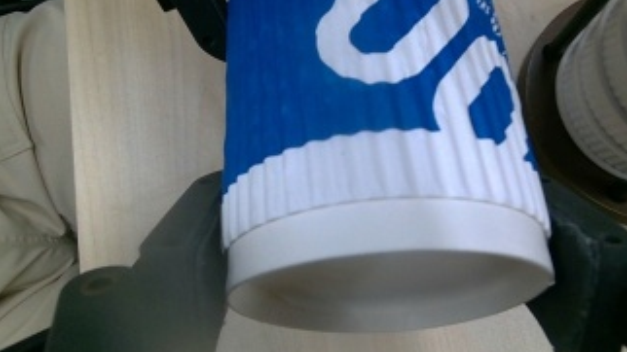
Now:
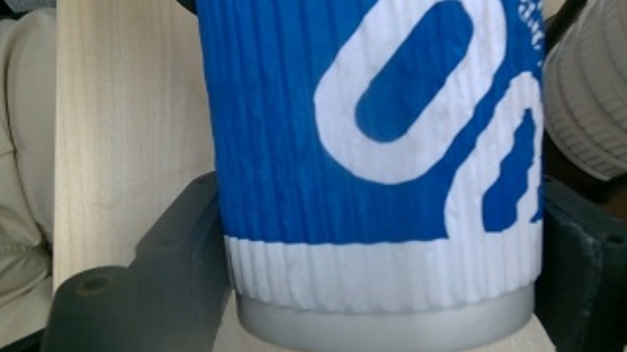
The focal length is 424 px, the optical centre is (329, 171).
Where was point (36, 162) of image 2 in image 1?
[55, 157]
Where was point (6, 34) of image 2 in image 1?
[16, 28]
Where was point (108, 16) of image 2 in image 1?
[115, 14]
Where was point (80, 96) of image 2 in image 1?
[94, 99]
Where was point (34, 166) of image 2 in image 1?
[53, 160]
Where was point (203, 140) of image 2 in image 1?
[217, 142]
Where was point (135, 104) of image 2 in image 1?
[148, 105]
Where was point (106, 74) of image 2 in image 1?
[117, 76]
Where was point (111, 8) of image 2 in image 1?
[118, 6]
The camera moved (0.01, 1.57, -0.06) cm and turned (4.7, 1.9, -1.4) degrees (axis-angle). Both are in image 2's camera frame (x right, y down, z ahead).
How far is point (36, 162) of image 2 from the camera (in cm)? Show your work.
Match in image 1: (55, 157)
Lens distortion: small
With the camera's turn undone = (55, 157) rotated by (-4.7, -1.9, 1.4) degrees = (35, 185)
Parallax in y = 185 - 162 = 23 px
Pixels from centre = 185 - 171 = 14 px
Depth = (focal length * move down - pixels from centre * move ahead) / parallax = (424 * 1.57 - 14 * (-0.06)) / 23 = (665.68 - (-0.84)) / 23 = 666.52 / 23 = 29.0 cm
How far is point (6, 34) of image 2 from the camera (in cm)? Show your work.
Match in image 1: (16, 28)
Lens distortion: small
With the camera's turn undone = (16, 28) rotated by (-4.7, -1.9, 1.4) degrees = (5, 55)
Parallax in y = 55 - 34 = 21 px
Pixels from centre = 55 - 171 = -116 px
Depth = (focal length * move down - pixels from centre * move ahead) / parallax = (424 * 1.57 - (-116) * (-0.06)) / 21 = (665.68 - 6.96) / 21 = 658.72 / 21 = 31.4 cm
